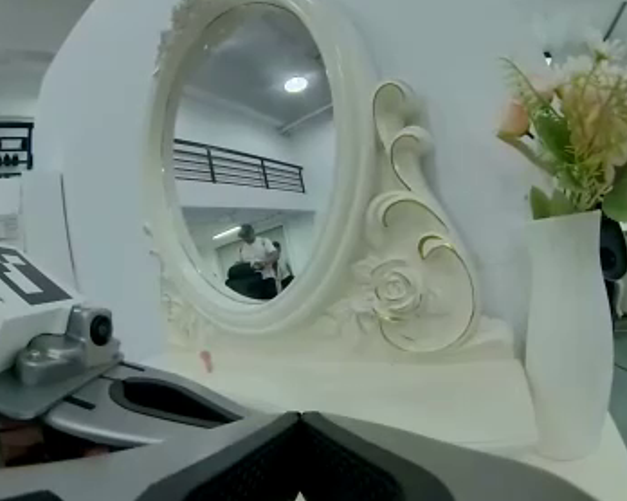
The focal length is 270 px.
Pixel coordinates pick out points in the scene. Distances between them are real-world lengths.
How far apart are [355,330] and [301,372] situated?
0.328ft

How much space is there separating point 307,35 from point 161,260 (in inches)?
20.82

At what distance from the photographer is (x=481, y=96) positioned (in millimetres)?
268

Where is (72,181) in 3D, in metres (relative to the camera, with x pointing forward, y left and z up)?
(1.176, 1.300, 0.410)

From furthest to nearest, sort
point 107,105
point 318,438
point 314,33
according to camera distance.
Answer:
point 107,105
point 314,33
point 318,438

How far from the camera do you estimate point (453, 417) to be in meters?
0.186

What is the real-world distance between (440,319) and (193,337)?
497 mm

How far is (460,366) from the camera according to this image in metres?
0.265

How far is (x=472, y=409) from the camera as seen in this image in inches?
7.40

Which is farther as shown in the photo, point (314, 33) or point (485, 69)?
point (314, 33)

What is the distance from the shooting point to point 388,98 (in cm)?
27.8

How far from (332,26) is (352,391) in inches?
17.70

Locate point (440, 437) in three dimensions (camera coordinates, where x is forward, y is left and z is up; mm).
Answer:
(167, -98, -139)

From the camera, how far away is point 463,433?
163 millimetres

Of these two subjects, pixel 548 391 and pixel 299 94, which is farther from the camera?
pixel 299 94

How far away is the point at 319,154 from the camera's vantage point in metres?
0.392

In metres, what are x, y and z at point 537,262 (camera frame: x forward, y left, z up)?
(0.212, -0.208, -0.006)

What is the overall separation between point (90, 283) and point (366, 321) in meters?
1.446

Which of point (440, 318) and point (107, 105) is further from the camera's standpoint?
point (107, 105)

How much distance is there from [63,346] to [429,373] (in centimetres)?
32.1

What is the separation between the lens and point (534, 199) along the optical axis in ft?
0.723

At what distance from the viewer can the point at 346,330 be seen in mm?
346

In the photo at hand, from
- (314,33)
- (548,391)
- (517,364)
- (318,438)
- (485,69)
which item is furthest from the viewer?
(314,33)
